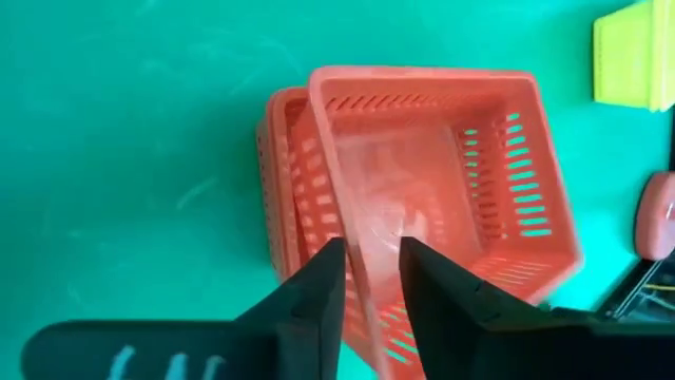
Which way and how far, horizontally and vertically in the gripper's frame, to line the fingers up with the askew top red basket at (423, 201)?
1.7 inches to the right / 1.0 inches down

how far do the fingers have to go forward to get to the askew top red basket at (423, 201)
4.1 inches

